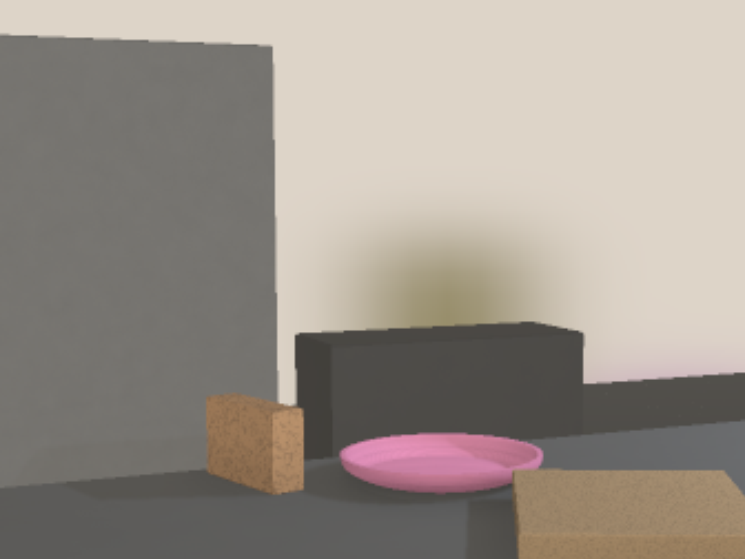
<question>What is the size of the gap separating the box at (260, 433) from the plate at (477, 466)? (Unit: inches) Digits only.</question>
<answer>1.3</answer>
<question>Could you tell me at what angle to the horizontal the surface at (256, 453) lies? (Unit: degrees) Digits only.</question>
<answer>90</answer>
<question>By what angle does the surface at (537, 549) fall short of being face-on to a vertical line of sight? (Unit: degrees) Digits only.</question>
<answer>90</answer>
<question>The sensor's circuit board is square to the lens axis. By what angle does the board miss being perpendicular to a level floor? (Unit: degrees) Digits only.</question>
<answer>4</answer>
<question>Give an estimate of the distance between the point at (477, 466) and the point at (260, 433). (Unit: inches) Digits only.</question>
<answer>7.4</answer>
